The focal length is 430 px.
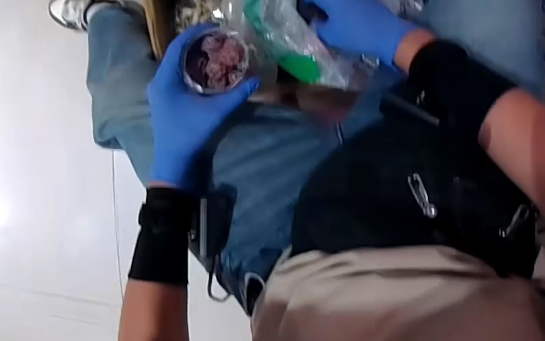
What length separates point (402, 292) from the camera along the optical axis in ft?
1.05

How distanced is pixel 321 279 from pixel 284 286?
4.7 centimetres

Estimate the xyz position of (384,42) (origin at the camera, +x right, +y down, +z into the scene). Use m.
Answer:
(0.134, -0.160, 0.494)

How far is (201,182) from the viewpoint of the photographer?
1.595 ft

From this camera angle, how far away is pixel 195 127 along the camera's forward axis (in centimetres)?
46.2

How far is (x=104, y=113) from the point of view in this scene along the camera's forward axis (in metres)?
0.60

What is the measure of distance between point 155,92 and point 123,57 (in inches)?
10.93

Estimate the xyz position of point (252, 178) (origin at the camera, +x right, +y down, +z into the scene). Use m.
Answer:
(-0.023, 0.009, 0.494)

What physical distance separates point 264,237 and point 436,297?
0.21m

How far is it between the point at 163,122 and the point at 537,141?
37.8 cm

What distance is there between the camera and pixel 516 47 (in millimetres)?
416

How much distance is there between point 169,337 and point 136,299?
0.179 feet

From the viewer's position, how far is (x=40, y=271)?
48.40 inches

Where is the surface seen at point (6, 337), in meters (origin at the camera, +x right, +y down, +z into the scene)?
(-1.063, 0.608, 1.332)

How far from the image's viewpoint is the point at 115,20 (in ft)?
2.65

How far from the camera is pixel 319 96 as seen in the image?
3.289 ft

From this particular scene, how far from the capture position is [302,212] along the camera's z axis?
416 millimetres
